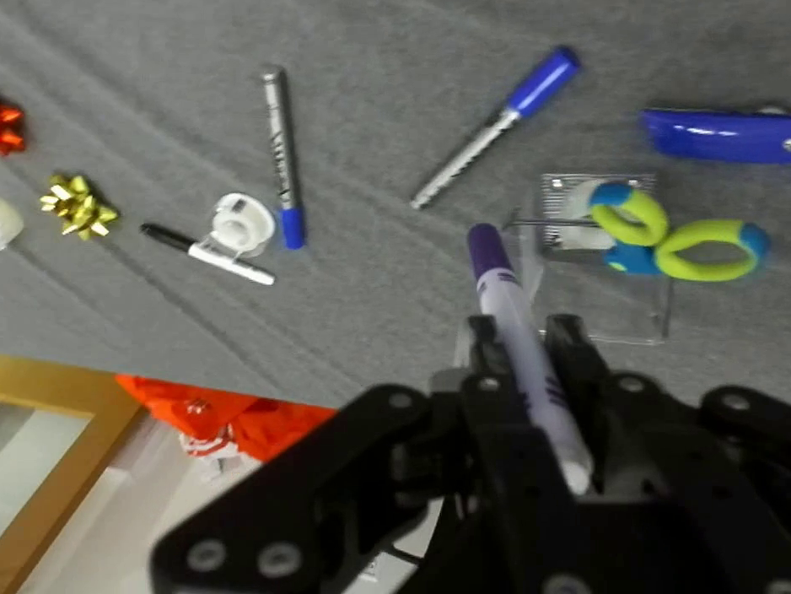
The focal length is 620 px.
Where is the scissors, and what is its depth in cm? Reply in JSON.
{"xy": [645, 255], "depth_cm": 35.3}
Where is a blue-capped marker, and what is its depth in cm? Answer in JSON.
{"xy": [559, 67], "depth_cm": 37.8}
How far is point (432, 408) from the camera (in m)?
0.122
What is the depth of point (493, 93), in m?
0.415
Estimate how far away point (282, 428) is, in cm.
184.0
